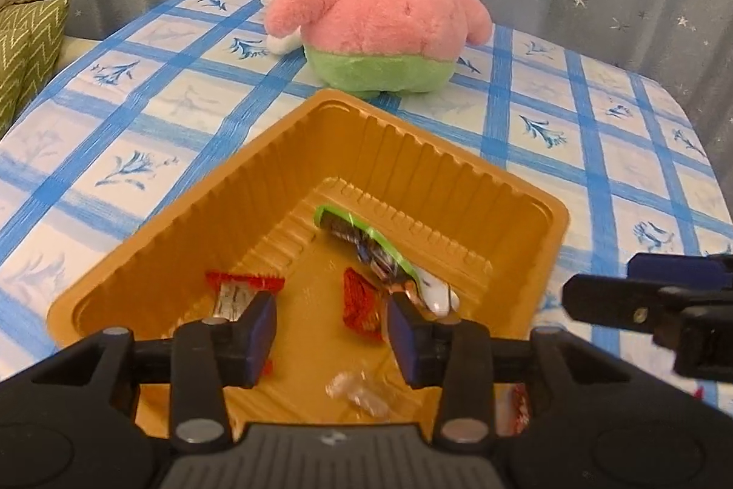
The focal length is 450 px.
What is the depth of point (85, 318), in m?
0.215
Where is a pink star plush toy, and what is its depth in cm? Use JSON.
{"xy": [381, 8], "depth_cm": 36.9}
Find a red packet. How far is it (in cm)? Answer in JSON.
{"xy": [360, 302], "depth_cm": 28.0}
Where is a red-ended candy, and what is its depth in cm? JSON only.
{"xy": [238, 290], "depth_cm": 26.9}
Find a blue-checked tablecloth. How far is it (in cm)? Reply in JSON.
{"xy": [618, 147], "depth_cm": 45.5}
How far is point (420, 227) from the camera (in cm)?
35.2
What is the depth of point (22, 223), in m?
0.313
